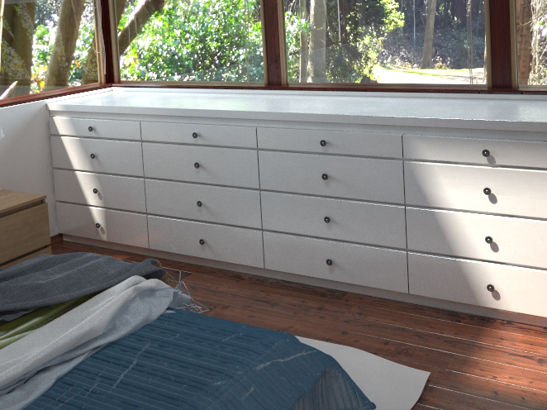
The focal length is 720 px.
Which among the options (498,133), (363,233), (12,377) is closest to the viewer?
(12,377)

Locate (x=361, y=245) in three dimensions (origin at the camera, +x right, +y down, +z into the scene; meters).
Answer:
(0.42, 0.18, 3.54)

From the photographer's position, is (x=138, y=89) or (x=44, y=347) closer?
(x=44, y=347)

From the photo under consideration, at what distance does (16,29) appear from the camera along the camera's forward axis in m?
4.31

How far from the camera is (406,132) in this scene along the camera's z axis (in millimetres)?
3281

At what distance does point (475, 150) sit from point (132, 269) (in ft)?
4.95

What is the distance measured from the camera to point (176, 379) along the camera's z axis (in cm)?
234

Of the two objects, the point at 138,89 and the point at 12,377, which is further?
the point at 138,89

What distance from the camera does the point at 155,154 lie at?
4058 mm

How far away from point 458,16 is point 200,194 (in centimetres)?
167

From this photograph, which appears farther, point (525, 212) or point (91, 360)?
point (525, 212)

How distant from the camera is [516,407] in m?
2.68

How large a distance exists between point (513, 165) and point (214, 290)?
1598 millimetres

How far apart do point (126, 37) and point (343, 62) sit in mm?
1670

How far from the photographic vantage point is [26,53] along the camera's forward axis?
440 centimetres

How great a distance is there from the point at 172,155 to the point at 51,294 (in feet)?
4.73

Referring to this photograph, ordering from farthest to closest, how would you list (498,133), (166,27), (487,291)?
(166,27) > (487,291) > (498,133)

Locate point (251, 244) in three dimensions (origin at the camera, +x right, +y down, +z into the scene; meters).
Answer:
(-0.11, 0.20, 3.87)

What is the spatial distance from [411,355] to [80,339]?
1.32 meters

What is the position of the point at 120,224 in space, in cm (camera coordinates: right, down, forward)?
(-90, 11, 434)

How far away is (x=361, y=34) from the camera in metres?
3.99

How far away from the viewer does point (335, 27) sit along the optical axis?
4.06 metres

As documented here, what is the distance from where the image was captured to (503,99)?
11.7 feet
